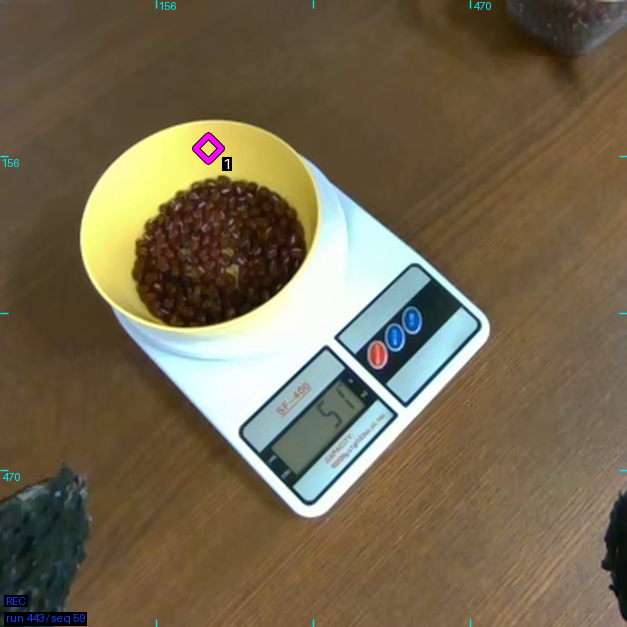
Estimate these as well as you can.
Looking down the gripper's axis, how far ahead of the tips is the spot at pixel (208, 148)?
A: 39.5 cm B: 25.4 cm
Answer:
B
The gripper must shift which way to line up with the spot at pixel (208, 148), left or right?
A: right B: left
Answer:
B
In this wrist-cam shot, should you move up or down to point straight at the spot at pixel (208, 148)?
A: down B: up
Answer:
B
